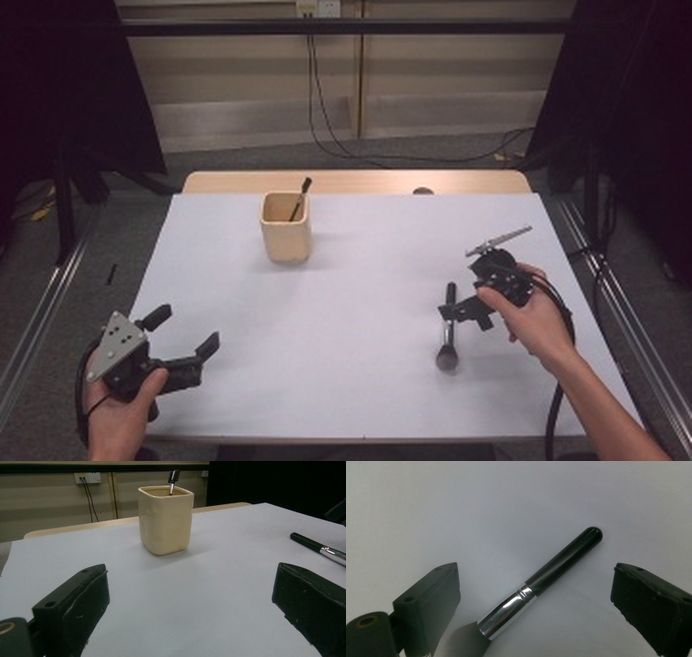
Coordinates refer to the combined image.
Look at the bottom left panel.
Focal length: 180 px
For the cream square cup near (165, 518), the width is 0.09 m.
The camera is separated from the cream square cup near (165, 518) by 0.29 m.
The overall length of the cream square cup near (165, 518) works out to 0.14 m.
